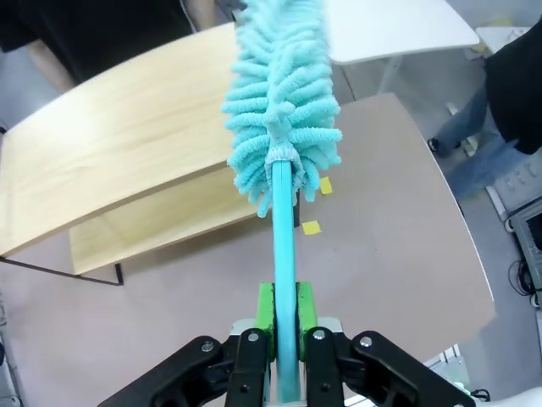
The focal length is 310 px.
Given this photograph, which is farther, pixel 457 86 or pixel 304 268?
pixel 457 86

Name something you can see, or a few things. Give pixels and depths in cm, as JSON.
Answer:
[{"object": "shelf", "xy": [128, 153], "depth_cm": 29.7}, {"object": "duster", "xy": [284, 102], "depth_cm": 14.3}]

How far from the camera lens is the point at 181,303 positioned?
0.58 meters

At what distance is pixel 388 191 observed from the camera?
24.27 inches

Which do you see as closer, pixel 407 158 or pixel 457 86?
pixel 407 158

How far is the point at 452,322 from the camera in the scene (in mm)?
527

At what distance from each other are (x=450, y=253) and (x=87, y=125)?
2.247 feet

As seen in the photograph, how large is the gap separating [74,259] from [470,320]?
789mm

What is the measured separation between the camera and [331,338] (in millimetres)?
101

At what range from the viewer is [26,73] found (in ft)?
7.01

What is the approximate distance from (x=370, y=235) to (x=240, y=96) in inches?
19.78

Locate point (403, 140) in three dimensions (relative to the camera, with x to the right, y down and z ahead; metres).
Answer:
(0.310, -0.162, 0.648)

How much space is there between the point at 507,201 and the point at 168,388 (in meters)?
1.88

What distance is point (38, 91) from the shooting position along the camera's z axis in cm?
201.3

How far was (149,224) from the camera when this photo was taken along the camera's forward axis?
46.5 centimetres

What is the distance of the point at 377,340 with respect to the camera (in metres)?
0.10

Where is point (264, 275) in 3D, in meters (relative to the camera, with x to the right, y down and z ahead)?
(-0.009, 0.126, 0.587)
